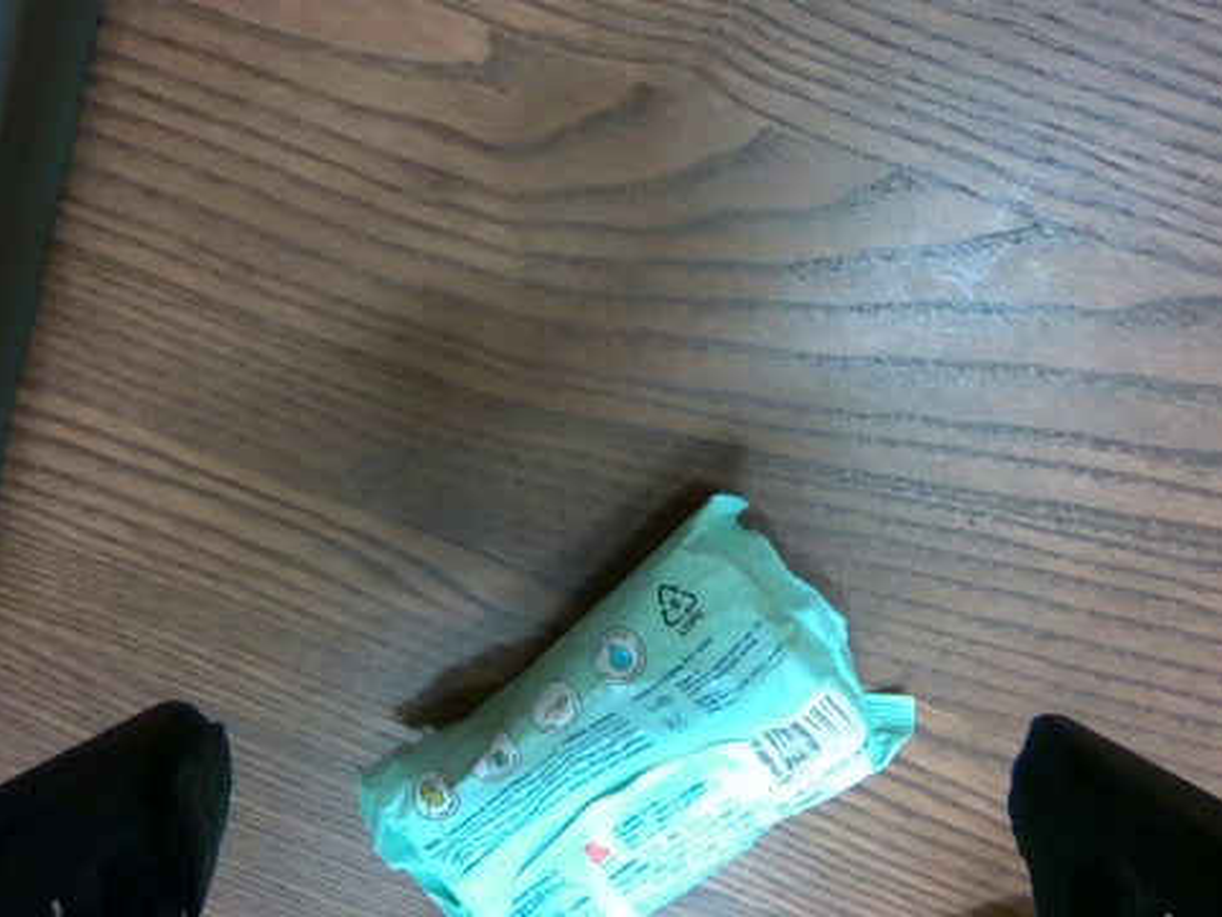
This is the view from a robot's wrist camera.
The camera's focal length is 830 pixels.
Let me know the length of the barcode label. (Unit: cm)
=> I'd put the barcode label at 2.4 cm.
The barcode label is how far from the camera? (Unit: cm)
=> Roughly 19.7 cm.
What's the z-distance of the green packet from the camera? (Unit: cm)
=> 19.3 cm, roughly.
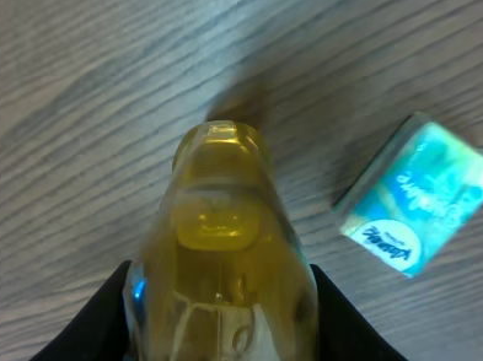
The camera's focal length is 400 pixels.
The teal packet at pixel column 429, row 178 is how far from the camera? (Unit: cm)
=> Roughly 19.9 cm.
